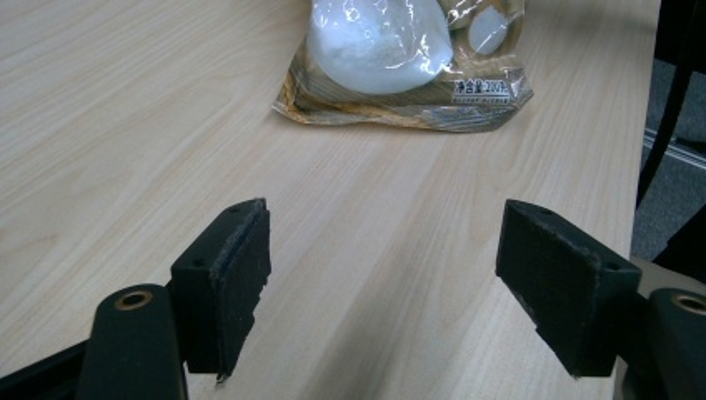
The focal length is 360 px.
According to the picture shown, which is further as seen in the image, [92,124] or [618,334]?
[92,124]

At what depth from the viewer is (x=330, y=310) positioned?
15.3 cm

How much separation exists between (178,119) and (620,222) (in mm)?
245

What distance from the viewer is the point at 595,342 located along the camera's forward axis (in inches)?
2.77

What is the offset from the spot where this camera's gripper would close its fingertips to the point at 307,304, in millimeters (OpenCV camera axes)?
(-29, 37, 40)

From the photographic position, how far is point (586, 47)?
26.9cm

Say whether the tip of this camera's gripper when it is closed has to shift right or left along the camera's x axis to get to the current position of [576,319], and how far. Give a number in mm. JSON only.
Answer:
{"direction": "right", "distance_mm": 35}

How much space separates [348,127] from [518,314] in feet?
0.426

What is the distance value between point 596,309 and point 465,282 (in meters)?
0.096

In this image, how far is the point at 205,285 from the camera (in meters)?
0.066

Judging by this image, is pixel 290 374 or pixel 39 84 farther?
pixel 39 84

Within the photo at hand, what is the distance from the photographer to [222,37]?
0.816 feet

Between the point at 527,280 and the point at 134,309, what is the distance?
0.280ft

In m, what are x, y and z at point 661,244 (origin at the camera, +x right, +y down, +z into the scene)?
(0.754, 0.107, 0.875)

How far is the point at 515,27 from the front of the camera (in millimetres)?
210

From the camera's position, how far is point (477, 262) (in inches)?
6.63

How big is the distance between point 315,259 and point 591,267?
0.116 m

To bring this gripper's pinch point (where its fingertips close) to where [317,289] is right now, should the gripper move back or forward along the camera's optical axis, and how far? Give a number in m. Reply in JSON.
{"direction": "forward", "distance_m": 0.044}

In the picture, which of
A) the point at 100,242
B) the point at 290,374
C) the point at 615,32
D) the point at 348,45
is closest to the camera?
the point at 290,374

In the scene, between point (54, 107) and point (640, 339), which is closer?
point (640, 339)

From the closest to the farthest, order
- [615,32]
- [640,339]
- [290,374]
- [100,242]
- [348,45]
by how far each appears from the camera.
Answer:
[640,339] → [290,374] → [100,242] → [348,45] → [615,32]

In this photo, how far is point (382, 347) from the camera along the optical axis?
146 millimetres

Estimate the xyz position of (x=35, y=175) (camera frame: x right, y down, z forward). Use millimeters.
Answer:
(-159, -12, 180)

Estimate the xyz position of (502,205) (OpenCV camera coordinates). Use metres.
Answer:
(0.077, 0.003, 0.186)

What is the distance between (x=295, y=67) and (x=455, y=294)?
0.148 m

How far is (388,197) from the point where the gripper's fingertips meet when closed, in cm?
7.3

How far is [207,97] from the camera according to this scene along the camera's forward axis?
21.6 cm
